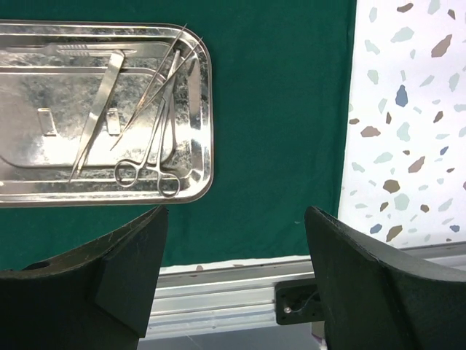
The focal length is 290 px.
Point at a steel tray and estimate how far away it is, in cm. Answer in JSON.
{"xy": [47, 91], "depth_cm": 25.1}
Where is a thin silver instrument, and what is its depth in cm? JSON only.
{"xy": [109, 80], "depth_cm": 25.2}
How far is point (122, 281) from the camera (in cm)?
9.1
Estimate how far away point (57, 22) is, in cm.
23.0
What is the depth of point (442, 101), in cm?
28.8
